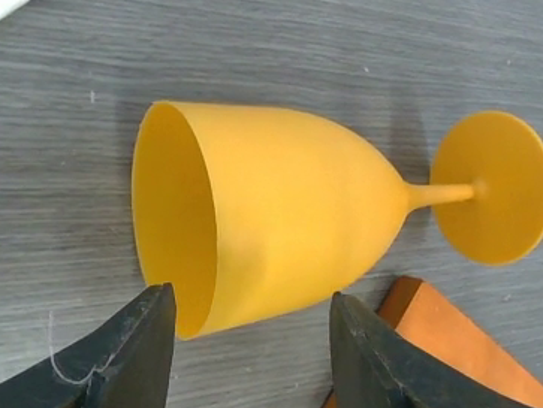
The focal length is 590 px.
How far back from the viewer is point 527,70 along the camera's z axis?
0.355 m

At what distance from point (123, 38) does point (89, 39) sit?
0.045 ft

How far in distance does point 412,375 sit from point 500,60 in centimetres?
29.8

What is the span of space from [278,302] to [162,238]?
0.060 m

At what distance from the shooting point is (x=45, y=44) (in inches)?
8.77

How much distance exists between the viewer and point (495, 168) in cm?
27.6

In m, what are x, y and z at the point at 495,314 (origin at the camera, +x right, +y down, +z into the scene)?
(0.135, 0.067, 0.351)

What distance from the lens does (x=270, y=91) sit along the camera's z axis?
0.271 metres

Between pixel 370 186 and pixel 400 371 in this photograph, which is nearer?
pixel 400 371

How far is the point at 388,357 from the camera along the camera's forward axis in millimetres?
98

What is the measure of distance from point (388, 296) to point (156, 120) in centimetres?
15.7

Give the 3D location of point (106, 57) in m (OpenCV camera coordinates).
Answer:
(-0.065, -0.058, 0.234)

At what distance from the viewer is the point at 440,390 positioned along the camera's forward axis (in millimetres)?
83

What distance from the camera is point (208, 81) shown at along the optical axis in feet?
0.839

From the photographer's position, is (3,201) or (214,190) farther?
(3,201)

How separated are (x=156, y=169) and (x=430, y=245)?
165mm

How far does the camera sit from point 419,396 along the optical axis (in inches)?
3.14

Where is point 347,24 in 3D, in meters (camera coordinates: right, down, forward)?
(0.037, -0.087, 0.291)

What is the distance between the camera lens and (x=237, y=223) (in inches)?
7.01

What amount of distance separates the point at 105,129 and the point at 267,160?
0.082 metres

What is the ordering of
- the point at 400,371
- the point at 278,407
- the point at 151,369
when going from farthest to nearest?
the point at 278,407, the point at 151,369, the point at 400,371

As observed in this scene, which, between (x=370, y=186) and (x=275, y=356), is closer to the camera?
(x=370, y=186)

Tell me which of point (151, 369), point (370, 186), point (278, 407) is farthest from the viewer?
point (278, 407)
